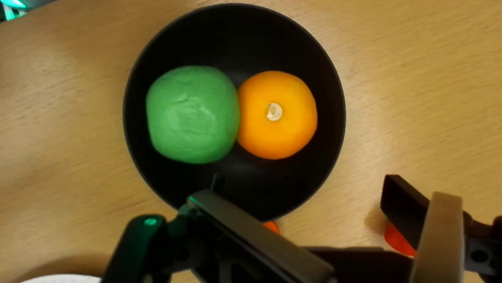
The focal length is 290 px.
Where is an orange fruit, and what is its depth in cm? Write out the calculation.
Pixel: (277, 127)
Edge pixels: (277, 71), (277, 159)
Size in the image = 159 - 71 = 88 px
Physical size ~ 7.7 cm
Distance = focal length * physical size / size in the image = 290 * 7.7 / 88 = 25.4 cm
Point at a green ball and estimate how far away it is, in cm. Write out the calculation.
Pixel: (192, 101)
Edge pixels: (193, 65), (193, 163)
Size in the image = 163 - 65 = 98 px
Physical size ~ 7.8 cm
Distance = focal length * physical size / size in the image = 290 * 7.8 / 98 = 23.1 cm
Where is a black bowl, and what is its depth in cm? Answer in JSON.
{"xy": [236, 37], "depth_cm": 26.6}
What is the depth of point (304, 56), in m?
0.253
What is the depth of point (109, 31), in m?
0.267
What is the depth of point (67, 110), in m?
0.272
